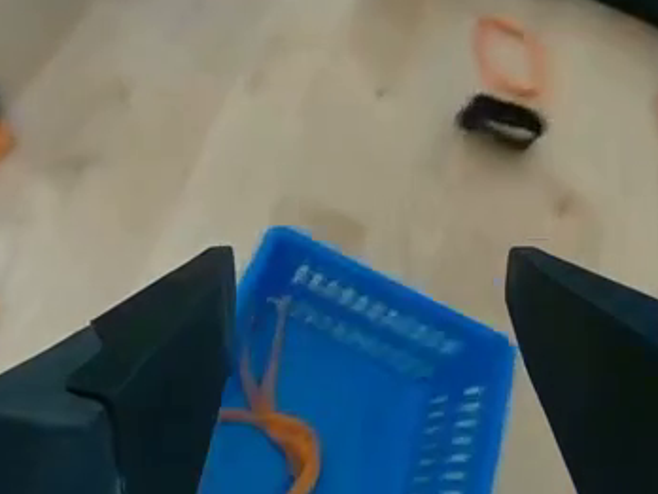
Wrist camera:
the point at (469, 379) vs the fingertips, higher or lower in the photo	Lower.
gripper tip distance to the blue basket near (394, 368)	18.7 centimetres.
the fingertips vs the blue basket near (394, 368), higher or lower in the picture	Higher.
